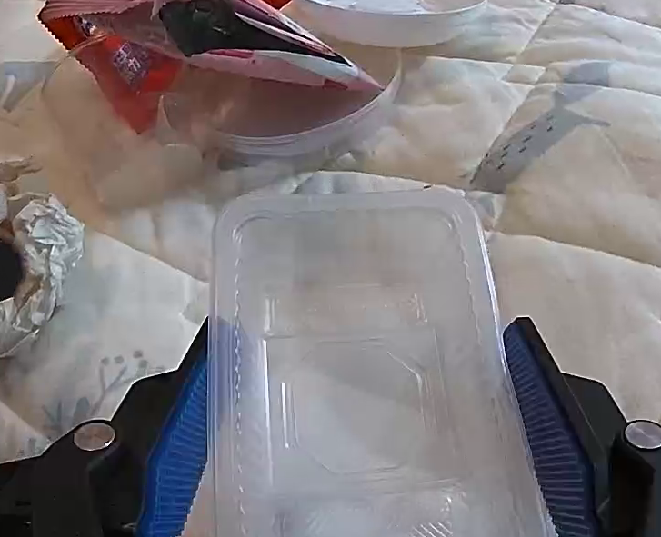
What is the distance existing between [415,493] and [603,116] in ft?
0.49

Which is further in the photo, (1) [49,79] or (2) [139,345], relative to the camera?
(1) [49,79]

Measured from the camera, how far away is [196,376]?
10.1cm

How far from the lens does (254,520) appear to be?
4.59 inches

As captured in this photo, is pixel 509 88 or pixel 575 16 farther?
pixel 575 16

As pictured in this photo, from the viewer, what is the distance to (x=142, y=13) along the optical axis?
0.14 m

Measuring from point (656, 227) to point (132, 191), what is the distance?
198 mm

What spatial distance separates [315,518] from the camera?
11.7 centimetres

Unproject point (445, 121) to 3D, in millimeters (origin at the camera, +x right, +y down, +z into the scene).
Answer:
(45, -57, 212)

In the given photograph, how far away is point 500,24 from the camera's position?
9.55 inches

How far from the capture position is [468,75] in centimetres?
22.4

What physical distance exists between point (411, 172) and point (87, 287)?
127mm

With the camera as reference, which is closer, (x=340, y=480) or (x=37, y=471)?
(x=37, y=471)

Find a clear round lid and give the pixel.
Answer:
[293, 124]

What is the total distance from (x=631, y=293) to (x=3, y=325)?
202 millimetres

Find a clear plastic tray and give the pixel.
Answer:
[365,414]

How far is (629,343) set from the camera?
149mm

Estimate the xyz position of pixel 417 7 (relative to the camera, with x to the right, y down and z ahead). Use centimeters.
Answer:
(4.3, -12.8, 25.2)

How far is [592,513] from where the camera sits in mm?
67
